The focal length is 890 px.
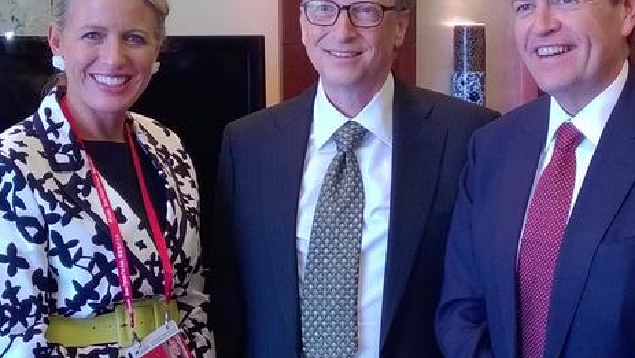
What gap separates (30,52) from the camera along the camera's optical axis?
2666 mm

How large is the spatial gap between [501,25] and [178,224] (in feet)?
7.18

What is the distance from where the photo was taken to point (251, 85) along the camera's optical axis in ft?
9.35

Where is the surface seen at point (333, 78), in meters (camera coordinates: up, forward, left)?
(0.22, 1.94, -0.04)

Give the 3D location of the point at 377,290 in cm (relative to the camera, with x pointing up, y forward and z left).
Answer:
(-24, 190, -13)

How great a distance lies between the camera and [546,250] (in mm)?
1665

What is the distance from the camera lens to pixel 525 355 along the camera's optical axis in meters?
1.70

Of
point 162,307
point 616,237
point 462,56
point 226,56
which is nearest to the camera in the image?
point 616,237

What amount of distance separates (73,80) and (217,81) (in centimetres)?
99

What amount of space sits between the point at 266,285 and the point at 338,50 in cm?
54

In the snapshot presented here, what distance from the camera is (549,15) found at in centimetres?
166

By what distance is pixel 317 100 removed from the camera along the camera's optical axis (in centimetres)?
204

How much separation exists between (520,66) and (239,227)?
204cm

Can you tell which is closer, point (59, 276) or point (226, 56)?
point (59, 276)

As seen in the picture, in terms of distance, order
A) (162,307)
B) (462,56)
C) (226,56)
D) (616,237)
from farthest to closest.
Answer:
(462,56) > (226,56) > (162,307) > (616,237)

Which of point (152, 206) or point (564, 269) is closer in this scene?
point (564, 269)

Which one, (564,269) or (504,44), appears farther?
(504,44)

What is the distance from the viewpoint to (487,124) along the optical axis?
200 centimetres

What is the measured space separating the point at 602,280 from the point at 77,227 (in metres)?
0.98

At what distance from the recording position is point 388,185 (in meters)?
1.94

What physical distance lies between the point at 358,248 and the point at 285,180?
234 mm

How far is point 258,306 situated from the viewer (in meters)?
1.98

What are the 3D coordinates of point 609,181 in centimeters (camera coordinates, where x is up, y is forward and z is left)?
(-1, 159, -53)
